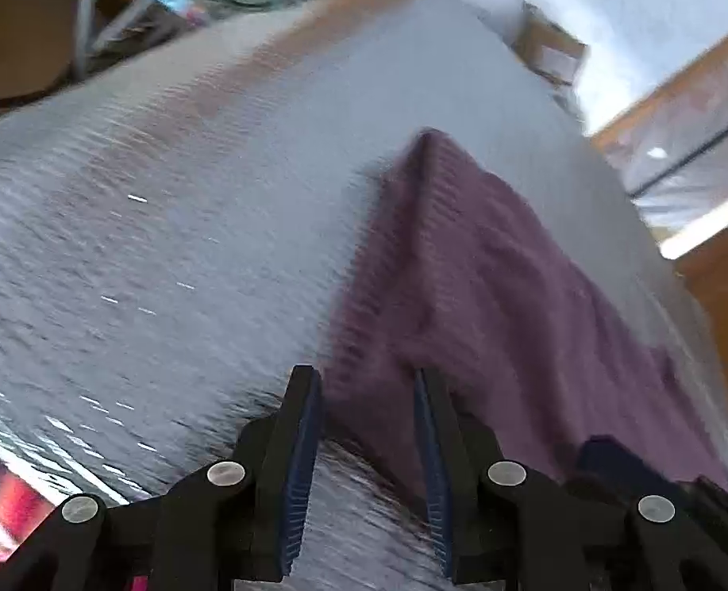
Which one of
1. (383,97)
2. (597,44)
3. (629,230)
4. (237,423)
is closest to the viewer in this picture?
(237,423)

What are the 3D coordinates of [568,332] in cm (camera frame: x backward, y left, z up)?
(-21.3, -9.5, -1.9)

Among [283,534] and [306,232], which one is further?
[306,232]

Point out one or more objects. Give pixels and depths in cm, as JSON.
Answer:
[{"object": "silver quilted bed cover", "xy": [121, 262], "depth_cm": 12.1}]

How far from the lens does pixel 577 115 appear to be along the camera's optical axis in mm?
1279

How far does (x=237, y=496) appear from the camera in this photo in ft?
0.247

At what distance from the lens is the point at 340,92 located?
9.15 inches

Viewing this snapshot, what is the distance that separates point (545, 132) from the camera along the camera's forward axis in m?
0.486

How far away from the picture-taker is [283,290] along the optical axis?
0.495ft

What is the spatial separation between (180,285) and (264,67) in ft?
0.424

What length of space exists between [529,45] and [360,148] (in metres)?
1.288

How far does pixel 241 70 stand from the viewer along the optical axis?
0.645 ft

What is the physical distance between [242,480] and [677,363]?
1.727ft

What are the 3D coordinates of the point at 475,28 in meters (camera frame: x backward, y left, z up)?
(-0.536, -0.140, 0.333)

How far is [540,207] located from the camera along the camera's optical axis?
33.9 centimetres

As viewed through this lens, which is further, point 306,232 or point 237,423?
point 306,232

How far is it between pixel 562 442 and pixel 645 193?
2.046 metres

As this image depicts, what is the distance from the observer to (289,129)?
0.630ft
